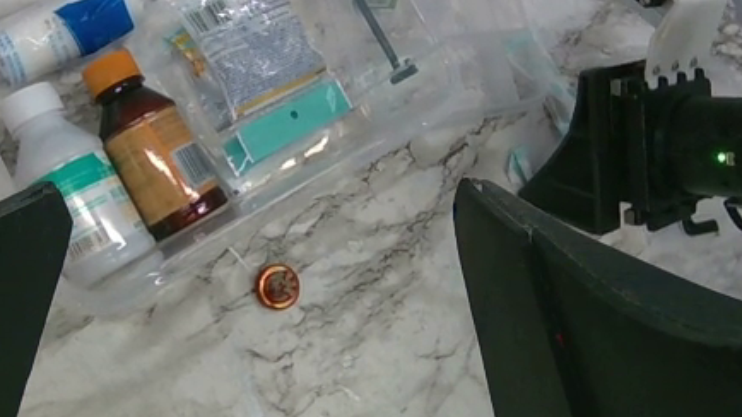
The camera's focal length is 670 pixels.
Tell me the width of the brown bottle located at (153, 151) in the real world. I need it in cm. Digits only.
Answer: 4.1
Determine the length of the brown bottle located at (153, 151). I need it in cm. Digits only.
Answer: 9.9
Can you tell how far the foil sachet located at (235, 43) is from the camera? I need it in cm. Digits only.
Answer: 37.0
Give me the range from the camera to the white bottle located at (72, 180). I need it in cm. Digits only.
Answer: 31.4
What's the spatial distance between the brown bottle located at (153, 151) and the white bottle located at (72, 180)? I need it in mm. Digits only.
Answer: 42
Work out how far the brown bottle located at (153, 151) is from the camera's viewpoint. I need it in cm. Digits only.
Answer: 33.6
